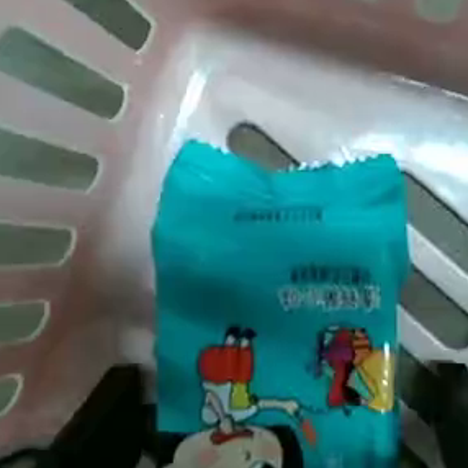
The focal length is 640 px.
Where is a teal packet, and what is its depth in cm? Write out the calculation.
Pixel: (279, 334)
Edge pixels: (154, 343), (398, 343)
Size in the image = 398 - 154 = 244 px
Physical size ~ 4.7 cm
Depth = focal length * physical size / size in the image = 640 * 4.7 / 244 = 12.3 cm
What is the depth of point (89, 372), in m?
0.151
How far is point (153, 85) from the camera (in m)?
0.154
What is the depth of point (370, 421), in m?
0.118
